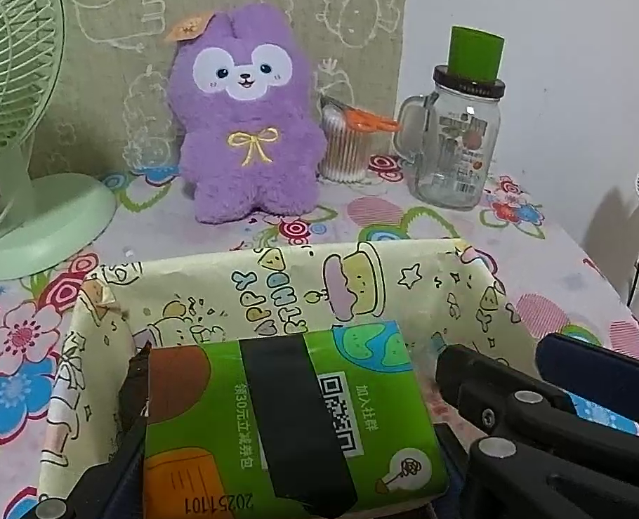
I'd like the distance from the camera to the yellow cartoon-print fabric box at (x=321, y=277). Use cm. 20.9
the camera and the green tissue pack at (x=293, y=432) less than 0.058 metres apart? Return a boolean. false
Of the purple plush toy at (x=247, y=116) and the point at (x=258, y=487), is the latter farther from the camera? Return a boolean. false
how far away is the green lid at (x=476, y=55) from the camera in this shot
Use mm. 353
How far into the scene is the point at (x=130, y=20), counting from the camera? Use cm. 37.6
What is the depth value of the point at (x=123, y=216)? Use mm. 400
